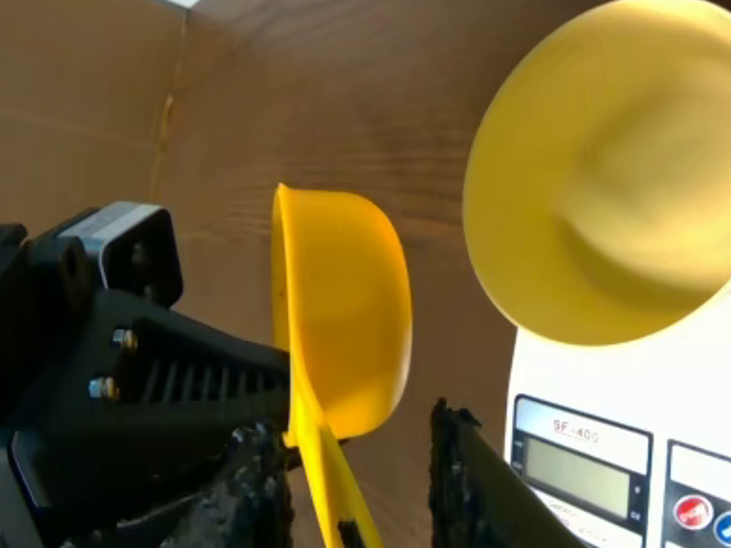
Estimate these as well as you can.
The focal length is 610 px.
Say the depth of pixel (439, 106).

40.4 cm.

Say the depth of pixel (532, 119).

24.9 cm.

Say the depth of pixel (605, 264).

24.7 cm.

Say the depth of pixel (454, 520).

7.7 cm.

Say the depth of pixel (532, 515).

6.7 cm.

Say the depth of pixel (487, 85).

37.1 cm.

